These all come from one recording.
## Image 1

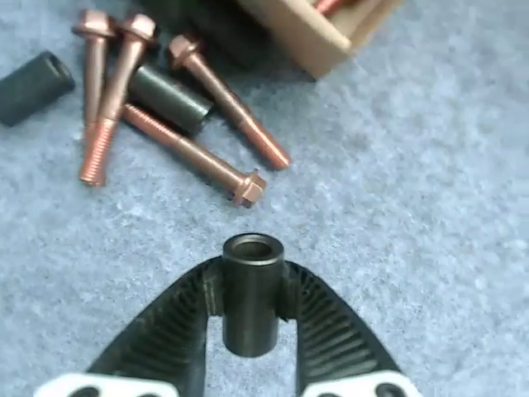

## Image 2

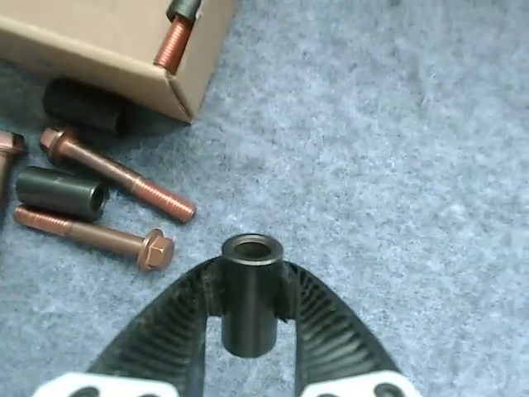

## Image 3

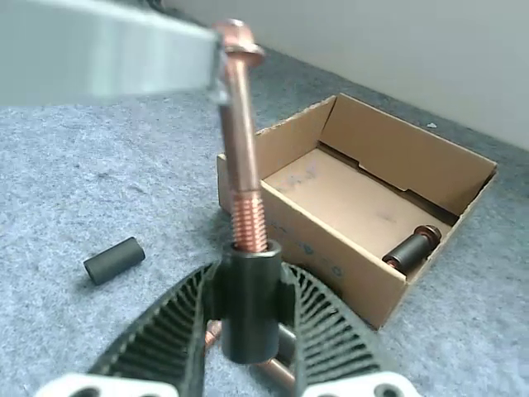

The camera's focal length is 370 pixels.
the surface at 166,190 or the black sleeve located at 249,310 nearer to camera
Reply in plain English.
Looks like the black sleeve located at 249,310.
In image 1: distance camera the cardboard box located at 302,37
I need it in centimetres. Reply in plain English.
It's roughly 14.2 cm from the lens.
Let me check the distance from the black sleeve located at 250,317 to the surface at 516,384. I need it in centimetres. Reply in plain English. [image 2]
I'd say 14.3 cm.
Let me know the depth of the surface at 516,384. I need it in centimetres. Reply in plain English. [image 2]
The camera is 17.4 cm from the surface at 516,384.
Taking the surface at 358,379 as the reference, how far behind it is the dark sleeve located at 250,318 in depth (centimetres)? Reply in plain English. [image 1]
About 4.0 cm further away.
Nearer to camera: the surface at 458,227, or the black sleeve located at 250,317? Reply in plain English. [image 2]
The black sleeve located at 250,317 sits closer.
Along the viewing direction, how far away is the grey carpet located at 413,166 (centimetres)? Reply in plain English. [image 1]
Looks like 18.5 cm.
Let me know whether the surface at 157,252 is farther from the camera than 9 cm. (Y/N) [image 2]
Y
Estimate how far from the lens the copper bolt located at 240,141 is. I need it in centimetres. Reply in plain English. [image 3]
It's 10.7 cm away.
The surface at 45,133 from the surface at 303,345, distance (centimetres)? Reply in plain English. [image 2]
Around 14.6 cm, point to point.
